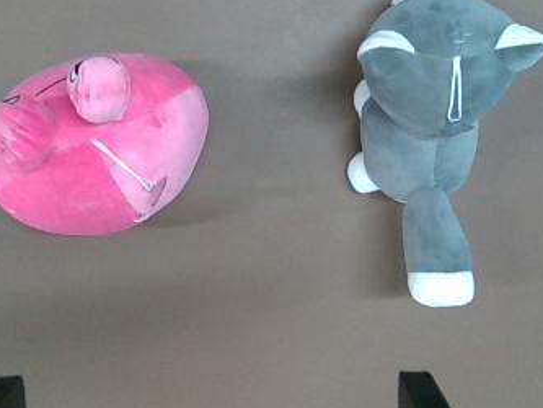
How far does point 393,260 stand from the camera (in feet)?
2.058

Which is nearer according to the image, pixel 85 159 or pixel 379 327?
pixel 85 159

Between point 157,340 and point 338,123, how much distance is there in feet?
0.907

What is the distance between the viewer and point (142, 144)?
1.541 feet

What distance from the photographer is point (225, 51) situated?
590 millimetres

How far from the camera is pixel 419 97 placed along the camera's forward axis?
466 millimetres

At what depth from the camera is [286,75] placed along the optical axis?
0.596m

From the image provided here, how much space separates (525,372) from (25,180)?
51.0 centimetres

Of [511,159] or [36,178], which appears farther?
[511,159]

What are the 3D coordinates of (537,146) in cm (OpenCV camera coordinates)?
(25.8, -5.7, 61.5)

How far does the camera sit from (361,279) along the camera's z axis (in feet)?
2.064

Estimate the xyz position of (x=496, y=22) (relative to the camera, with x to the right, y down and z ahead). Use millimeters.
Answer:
(164, -133, 453)

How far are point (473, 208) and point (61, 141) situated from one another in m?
0.393

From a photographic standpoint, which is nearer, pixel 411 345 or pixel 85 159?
pixel 85 159

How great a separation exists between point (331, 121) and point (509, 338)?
280mm

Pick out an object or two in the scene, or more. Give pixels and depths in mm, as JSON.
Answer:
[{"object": "grey-and-white plush", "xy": [434, 129], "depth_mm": 487}, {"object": "pink toy", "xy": [98, 167], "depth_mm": 463}]

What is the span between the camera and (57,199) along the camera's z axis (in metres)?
0.485

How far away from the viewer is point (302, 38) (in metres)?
0.591
